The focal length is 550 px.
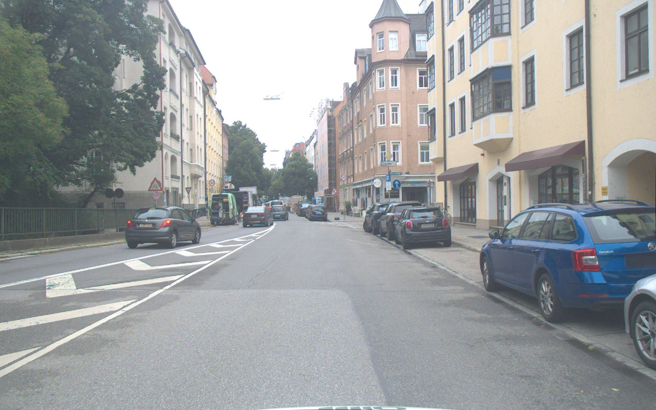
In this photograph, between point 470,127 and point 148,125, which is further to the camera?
point 148,125

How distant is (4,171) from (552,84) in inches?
930

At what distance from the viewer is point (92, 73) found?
2768cm

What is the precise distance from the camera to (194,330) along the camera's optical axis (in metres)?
6.89

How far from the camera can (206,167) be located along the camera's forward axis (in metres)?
75.5

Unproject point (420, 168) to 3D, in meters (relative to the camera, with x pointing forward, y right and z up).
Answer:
(52.12, 8.19, 2.97)

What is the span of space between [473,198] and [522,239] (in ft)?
74.7

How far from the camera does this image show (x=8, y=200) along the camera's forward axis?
26.1 meters

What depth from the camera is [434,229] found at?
19.3m

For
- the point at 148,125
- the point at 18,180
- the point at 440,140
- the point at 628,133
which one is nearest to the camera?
the point at 628,133

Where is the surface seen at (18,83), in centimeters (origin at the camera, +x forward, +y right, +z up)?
(1964, -1121, 402)

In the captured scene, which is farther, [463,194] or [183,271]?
[463,194]

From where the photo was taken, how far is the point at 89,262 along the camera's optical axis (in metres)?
15.5

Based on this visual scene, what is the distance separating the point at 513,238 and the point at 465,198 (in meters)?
23.2

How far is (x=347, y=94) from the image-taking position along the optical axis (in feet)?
249

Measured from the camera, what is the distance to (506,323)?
7.18m

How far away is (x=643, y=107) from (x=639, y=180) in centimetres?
270

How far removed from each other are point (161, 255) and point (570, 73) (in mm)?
15189

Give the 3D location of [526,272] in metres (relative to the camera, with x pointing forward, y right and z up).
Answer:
(8.18, 2.86, -1.00)

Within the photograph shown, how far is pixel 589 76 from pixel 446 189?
16.5m

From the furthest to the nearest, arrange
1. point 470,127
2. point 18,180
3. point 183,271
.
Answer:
1. point 470,127
2. point 18,180
3. point 183,271

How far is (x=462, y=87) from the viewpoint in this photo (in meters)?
30.8

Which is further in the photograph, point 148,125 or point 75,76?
point 148,125
